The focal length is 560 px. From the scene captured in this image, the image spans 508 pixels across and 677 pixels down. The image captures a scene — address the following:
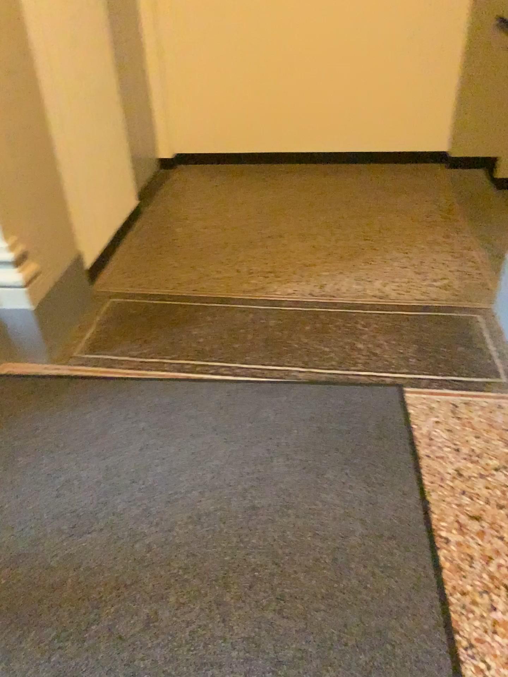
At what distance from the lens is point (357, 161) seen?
4531mm

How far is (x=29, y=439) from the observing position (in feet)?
6.75

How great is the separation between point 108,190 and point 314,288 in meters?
1.46

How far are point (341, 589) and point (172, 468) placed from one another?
27.0 inches

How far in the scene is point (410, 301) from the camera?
2.78 m

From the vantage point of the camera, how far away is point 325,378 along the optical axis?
229 cm

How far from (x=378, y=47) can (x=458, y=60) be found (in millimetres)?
567

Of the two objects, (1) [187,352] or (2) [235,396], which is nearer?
(2) [235,396]

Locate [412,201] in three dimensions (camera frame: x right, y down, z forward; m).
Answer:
(1.09, -0.89, 3.86)

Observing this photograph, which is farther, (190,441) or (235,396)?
(235,396)

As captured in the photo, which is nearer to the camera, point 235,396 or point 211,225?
point 235,396

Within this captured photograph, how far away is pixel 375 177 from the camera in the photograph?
4266 mm

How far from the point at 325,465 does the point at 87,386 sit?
1.04 meters

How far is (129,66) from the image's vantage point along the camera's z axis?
4.00m

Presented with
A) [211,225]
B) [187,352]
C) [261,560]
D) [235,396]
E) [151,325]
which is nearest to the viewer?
[261,560]

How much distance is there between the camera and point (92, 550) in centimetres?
165

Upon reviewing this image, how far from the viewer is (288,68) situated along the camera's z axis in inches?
165

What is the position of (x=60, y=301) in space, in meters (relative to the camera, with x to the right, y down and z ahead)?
(-0.88, -0.14, 2.58)

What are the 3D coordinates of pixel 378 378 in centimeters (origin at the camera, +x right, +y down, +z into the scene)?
(51, 19, 228)

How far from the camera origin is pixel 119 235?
11.7 ft

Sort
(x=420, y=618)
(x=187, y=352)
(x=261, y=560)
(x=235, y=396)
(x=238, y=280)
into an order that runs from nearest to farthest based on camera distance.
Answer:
(x=420, y=618), (x=261, y=560), (x=235, y=396), (x=187, y=352), (x=238, y=280)

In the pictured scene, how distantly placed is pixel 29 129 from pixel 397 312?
1818 millimetres

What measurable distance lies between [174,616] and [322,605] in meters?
0.39
